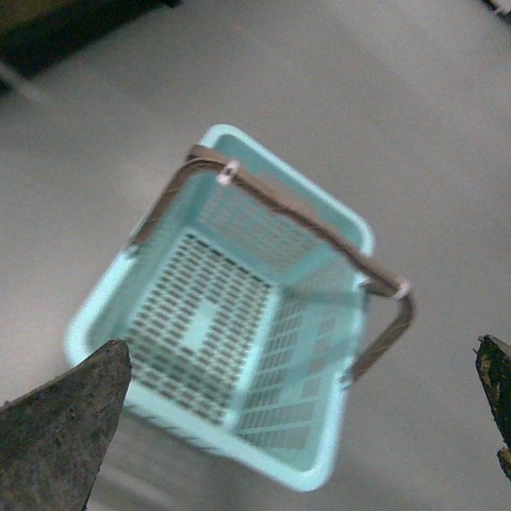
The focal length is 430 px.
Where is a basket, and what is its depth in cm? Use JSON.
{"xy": [313, 468], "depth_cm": 40.3}
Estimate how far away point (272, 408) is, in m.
0.561
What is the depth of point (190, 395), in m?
0.595
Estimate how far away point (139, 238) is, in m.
0.409
